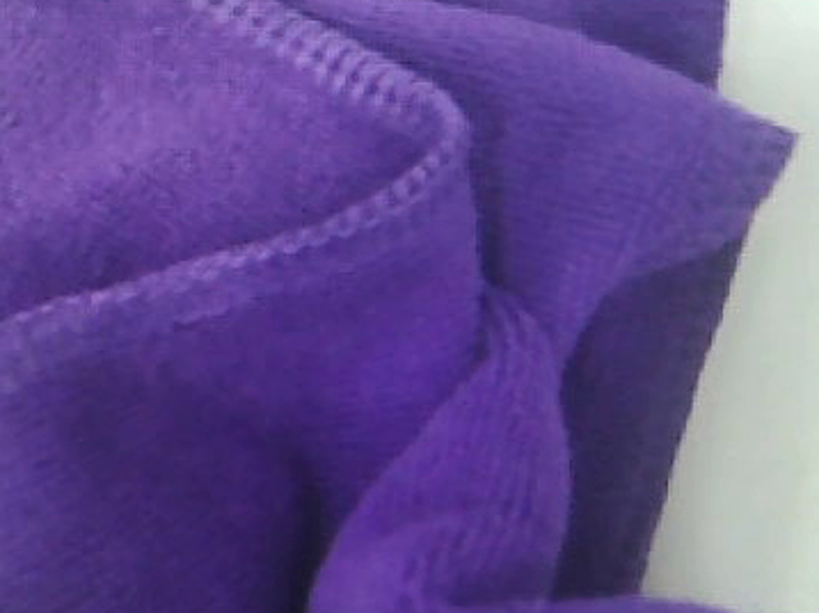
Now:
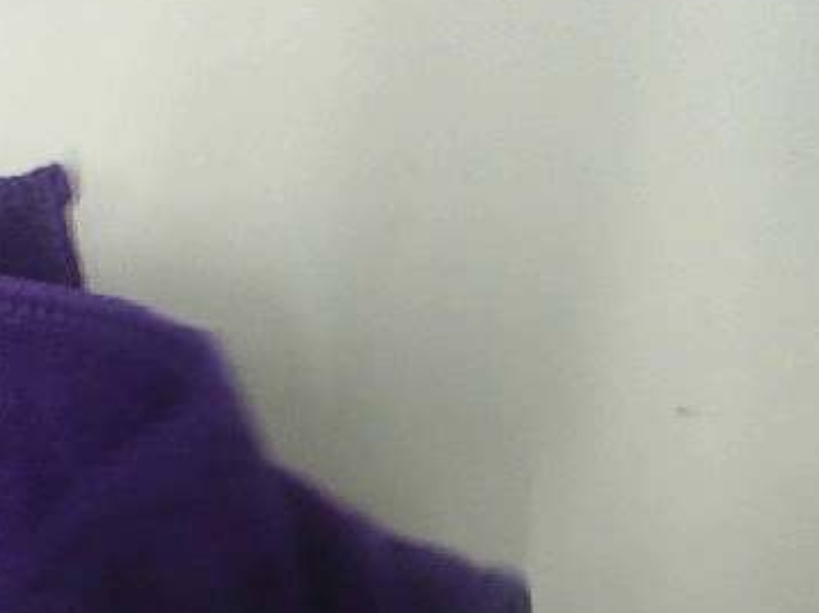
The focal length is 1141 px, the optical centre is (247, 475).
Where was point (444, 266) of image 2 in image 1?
out of view
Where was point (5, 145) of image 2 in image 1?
out of view
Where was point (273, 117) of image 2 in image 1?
out of view
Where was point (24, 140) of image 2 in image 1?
out of view
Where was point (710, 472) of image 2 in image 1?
out of view
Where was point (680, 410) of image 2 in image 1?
out of view
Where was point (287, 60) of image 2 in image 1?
out of view
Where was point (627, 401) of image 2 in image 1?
out of view
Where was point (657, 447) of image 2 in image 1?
out of view
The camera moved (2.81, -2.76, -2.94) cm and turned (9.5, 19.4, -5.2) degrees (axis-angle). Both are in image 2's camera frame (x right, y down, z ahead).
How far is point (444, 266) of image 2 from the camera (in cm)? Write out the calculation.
Same point in image 1: out of view, so can't triangulate
Depth ~ 17.8 cm
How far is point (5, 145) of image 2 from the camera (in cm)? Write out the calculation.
Same point in image 1: out of view, so can't triangulate
Depth ~ 16.8 cm
